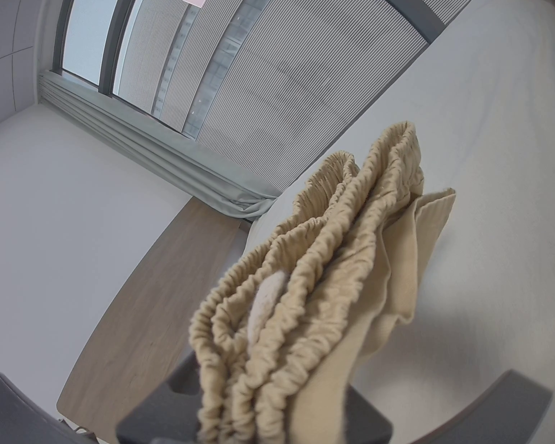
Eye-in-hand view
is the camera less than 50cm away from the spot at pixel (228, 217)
No
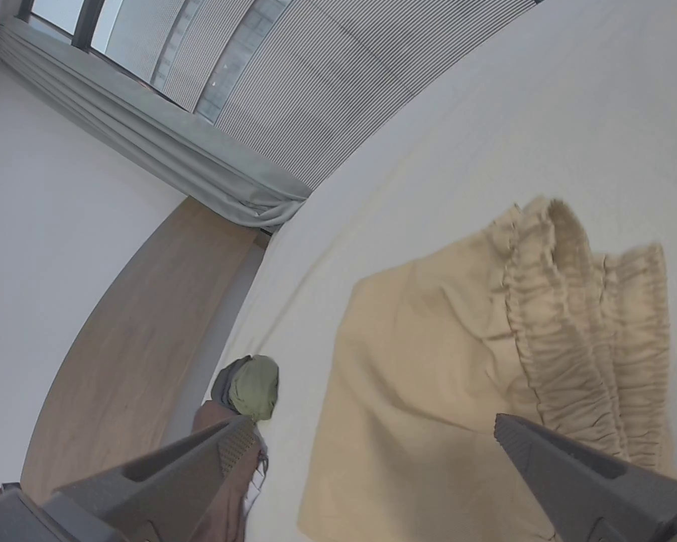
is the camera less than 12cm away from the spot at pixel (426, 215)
No
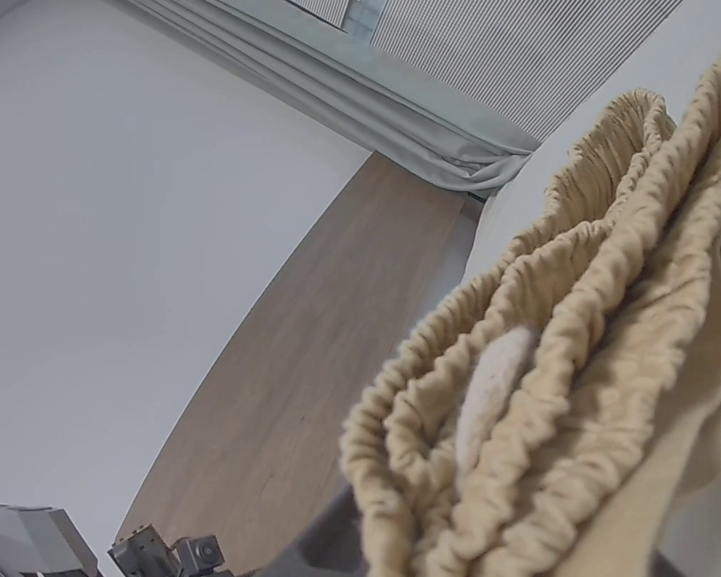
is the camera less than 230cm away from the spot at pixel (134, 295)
Yes
